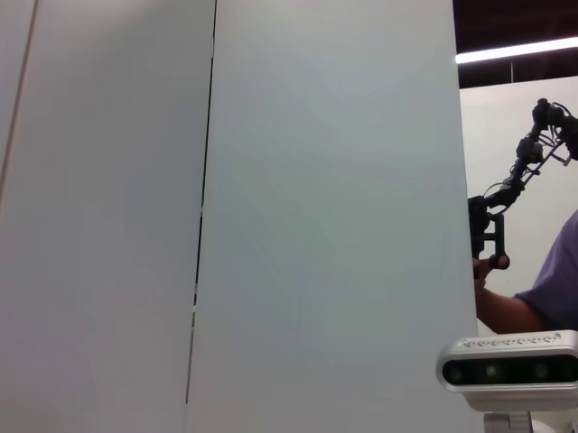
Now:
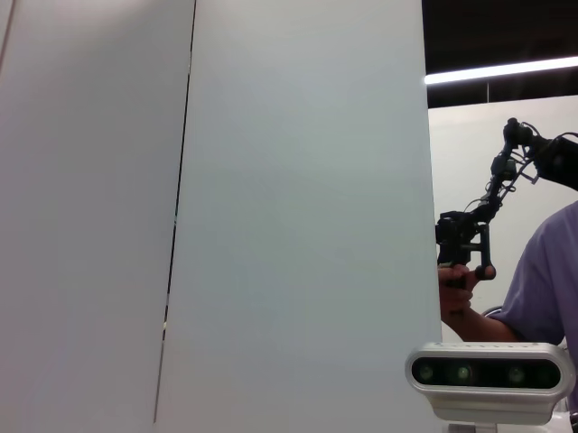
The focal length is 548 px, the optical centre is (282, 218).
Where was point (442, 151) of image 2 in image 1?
[465, 133]
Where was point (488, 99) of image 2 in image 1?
[512, 79]
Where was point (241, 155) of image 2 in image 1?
[267, 144]
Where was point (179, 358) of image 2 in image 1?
[208, 350]
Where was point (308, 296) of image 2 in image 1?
[338, 287]
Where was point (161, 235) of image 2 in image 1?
[187, 227]
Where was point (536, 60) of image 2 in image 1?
[561, 38]
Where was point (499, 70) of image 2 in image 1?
[523, 49]
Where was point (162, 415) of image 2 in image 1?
[192, 407]
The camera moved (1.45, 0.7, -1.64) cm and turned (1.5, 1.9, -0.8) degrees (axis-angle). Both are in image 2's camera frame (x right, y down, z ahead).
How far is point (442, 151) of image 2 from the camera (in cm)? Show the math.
Same point in image 1: (465, 133)
Lens distortion: small
Without the rotation = (465, 133) rotated by (-1.5, -1.9, 0.8) degrees = (445, 151)
Shift in x = 445 - 442 = 3 px, too small to triangulate
Estimated depth ≈ 355.2 cm
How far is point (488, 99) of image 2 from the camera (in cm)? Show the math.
Same point in image 1: (512, 79)
Lens distortion: small
Without the rotation = (512, 79) rotated by (-1.5, -1.9, 0.8) degrees = (491, 99)
Shift in x = 491 - 488 = 3 px, too small to triangulate
Estimated depth ≈ 429.0 cm
